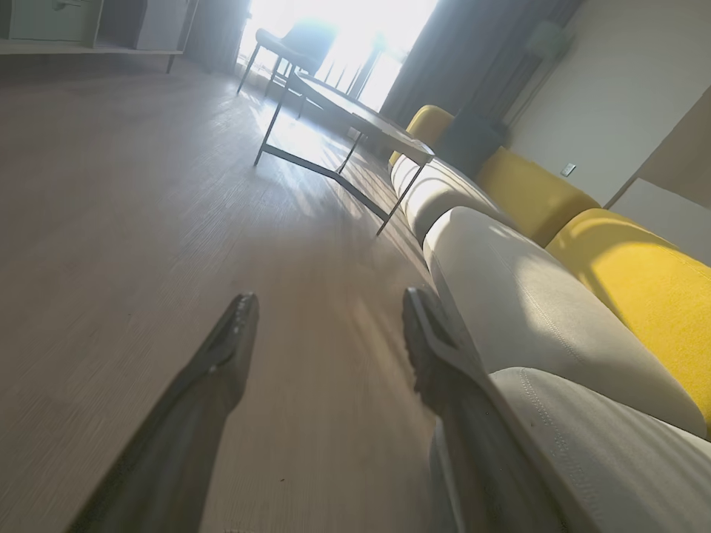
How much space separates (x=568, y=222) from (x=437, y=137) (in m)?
1.489

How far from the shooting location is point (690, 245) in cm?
172.8

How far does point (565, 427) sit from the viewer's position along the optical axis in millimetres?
572

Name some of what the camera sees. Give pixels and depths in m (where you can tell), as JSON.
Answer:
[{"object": "bright window", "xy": [358, 25]}, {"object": "metal-legged coffee table", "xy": [364, 119], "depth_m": 1.562}, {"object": "pale sofa", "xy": [534, 295], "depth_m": 1.097}]

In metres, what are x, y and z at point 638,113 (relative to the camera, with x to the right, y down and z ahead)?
(1.829, -0.993, 2.327)

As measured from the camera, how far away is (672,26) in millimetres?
2400

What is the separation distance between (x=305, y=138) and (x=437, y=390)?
2.852 m

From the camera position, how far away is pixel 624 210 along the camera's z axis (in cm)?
206.9

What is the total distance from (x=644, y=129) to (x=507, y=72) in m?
1.935

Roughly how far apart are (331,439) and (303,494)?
0.137m

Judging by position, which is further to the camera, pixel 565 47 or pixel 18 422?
pixel 565 47

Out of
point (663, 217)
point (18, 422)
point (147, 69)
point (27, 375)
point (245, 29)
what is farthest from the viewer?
point (245, 29)

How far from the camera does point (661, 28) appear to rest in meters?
2.475

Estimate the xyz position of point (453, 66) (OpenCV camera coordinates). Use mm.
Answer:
(1012, -2077, 3696)

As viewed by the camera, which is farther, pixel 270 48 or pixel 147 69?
pixel 270 48

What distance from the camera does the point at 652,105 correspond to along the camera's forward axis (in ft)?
7.376

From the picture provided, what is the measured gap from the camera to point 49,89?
134.7cm

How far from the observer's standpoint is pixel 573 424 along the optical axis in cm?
57.8
